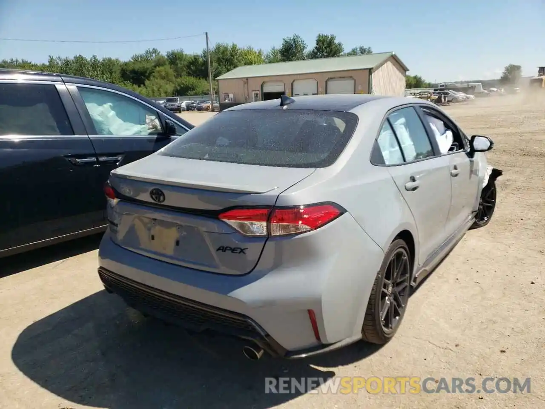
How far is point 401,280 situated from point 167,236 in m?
1.60

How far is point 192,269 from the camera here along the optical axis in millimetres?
2150

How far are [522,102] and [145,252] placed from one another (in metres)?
47.9

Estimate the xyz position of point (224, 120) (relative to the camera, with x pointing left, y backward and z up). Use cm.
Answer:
(37, -313, 65)

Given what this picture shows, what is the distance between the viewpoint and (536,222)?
16.4 feet

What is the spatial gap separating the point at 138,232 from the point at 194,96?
239 feet

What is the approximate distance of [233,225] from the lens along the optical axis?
2004mm

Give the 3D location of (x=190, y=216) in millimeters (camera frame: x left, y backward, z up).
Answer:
(433, -2125, -64)

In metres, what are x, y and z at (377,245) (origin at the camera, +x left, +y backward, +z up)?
(-0.60, -2.29, -0.23)

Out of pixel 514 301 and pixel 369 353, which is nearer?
pixel 369 353

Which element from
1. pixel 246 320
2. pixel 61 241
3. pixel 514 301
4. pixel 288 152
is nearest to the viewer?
pixel 246 320

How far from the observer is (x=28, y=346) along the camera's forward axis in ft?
8.98

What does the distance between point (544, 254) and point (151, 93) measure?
72964 mm

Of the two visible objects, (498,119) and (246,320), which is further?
(498,119)

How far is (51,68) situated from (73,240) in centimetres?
5784

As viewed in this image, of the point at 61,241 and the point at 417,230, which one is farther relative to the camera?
the point at 61,241

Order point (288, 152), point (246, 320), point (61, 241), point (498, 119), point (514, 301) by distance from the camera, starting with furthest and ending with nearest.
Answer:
point (498, 119), point (61, 241), point (514, 301), point (288, 152), point (246, 320)

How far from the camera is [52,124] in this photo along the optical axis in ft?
12.8

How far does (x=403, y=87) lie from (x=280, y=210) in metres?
50.5

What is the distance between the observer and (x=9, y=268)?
13.2ft

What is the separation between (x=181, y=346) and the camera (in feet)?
8.95

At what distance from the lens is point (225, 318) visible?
6.70 feet

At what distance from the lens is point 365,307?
2.29 meters
